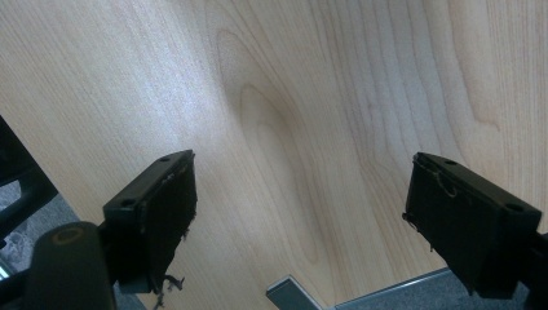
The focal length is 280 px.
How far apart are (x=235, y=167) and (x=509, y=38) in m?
0.164

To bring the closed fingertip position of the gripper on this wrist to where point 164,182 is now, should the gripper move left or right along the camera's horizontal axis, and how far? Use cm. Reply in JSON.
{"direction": "left", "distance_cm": 3.9}

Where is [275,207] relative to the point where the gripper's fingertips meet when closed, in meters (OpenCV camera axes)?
(-0.007, 0.024, 0.063)

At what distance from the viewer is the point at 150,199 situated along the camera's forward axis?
69 millimetres

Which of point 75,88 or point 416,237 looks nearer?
point 75,88

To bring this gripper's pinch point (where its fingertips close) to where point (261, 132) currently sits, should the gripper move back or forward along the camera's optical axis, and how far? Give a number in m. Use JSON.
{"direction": "forward", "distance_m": 0.046}

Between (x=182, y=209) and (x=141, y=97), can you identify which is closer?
(x=182, y=209)

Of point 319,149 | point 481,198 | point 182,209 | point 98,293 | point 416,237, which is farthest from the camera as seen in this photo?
point 416,237

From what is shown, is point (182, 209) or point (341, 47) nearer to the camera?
point (182, 209)

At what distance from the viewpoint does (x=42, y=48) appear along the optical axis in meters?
0.138

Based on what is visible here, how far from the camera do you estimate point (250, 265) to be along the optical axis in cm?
18.9

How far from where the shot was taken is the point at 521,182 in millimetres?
179

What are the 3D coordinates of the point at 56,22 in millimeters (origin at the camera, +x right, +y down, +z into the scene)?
(-105, -64, 134)

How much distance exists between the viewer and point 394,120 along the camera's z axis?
0.526 ft

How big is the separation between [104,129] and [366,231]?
171 millimetres

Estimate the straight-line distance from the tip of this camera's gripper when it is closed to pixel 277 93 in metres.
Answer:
0.058

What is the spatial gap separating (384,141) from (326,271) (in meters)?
0.098

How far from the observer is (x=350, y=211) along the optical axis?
0.588ft

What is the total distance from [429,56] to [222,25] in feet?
0.360

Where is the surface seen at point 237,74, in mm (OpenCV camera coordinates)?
(-19, -43, 147)

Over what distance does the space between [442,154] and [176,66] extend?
161 mm

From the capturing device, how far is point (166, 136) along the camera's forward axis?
156 mm

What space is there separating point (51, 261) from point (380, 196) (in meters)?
0.166

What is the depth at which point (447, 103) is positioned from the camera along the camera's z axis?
6.24 inches

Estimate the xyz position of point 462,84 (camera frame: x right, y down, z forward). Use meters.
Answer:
(0.106, -0.040, 0.155)

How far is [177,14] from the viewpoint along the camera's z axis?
136mm

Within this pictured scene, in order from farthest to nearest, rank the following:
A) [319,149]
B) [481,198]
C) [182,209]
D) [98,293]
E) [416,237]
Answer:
[416,237] > [319,149] > [182,209] > [481,198] > [98,293]
